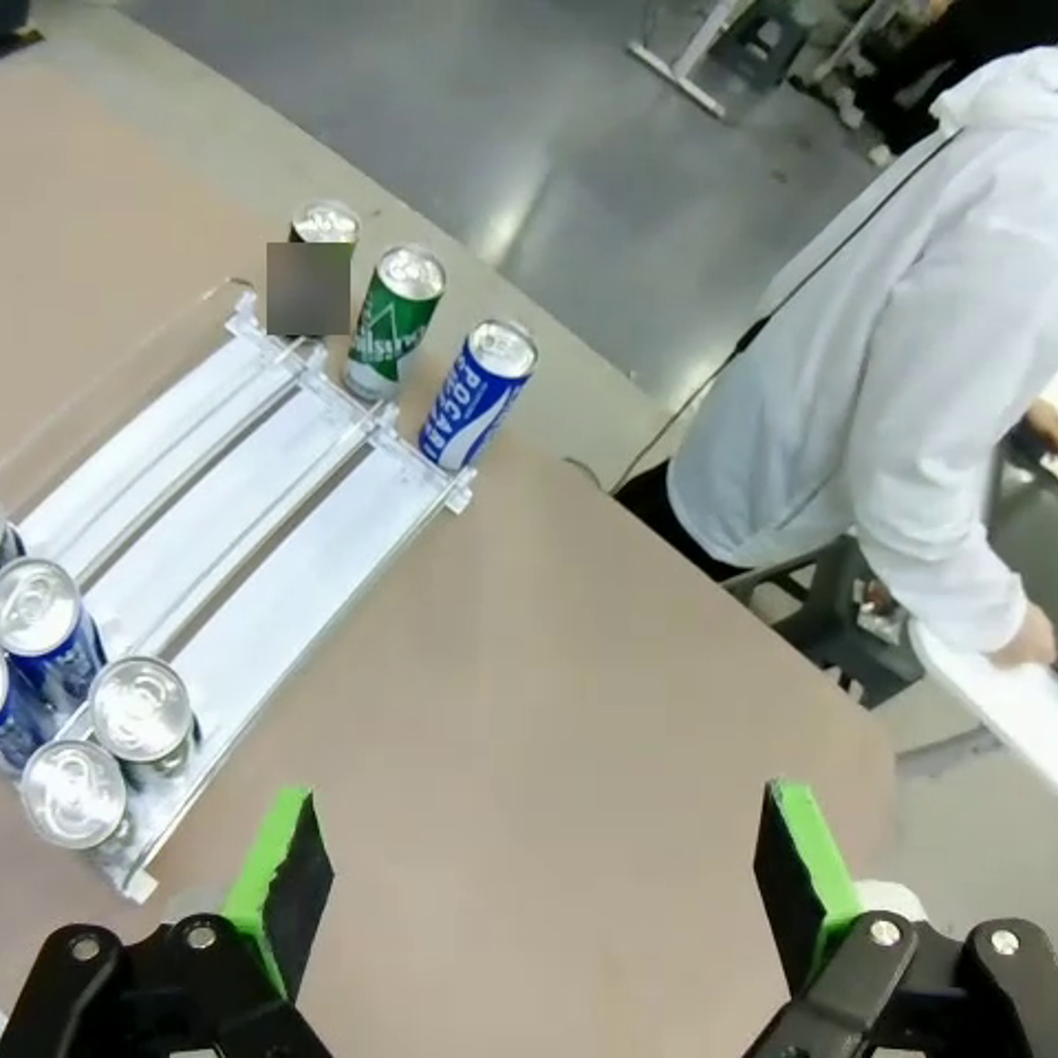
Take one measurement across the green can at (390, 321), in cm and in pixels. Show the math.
True size ≈ 4.8 cm
Opposite edges: (361, 310), (423, 335)
Size in pixels = √((423 - 361)² + (335 - 310)²) = 67 px
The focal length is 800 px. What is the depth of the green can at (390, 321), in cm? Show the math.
Distance = focal length × true size / size in pixels = 800 × 4.8 / 67 = 57.3 cm
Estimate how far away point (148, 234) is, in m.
0.600
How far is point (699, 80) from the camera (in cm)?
295.0
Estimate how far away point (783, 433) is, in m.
0.868
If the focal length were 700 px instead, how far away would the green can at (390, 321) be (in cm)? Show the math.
Distance = focal length × true size / size in pixels = 700 × 4.8 / 67 = 50.1 cm
